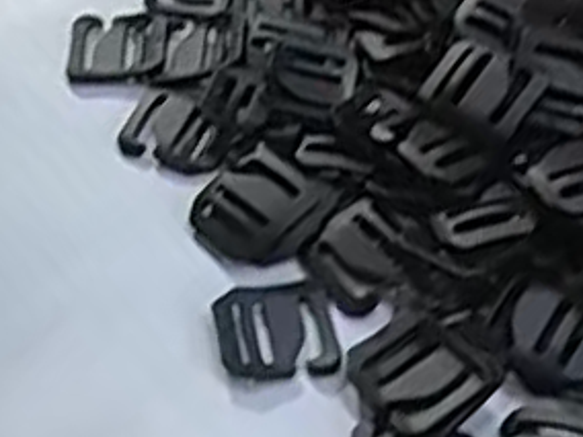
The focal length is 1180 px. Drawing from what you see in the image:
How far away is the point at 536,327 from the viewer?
1.093 feet

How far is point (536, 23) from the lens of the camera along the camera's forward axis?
0.378 m

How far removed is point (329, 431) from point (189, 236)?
0.078 meters

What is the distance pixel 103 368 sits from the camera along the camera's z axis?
13.30 inches

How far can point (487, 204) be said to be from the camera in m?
0.352

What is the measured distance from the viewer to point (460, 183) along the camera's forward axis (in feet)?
1.164

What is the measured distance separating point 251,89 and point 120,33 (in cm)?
5.6

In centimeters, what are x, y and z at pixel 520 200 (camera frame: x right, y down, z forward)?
(6.7, -0.5, 35.0)

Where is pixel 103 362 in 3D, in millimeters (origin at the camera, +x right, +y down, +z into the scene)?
(-54, 41, 339)

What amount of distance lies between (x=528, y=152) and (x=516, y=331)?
0.059m

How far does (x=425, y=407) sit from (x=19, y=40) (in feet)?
0.650

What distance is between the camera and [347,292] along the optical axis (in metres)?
0.351

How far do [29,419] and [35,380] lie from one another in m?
0.012

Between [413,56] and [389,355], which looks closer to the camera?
[389,355]

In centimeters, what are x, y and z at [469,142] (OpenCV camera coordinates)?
(5.4, -2.3, 36.1)

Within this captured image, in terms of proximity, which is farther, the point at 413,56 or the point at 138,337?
the point at 413,56

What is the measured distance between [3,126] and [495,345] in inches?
7.11

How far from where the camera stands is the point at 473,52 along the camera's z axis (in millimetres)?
377

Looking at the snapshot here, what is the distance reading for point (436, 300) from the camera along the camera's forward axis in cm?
34.5

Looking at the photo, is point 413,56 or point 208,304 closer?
point 208,304

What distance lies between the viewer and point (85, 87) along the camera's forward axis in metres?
0.403
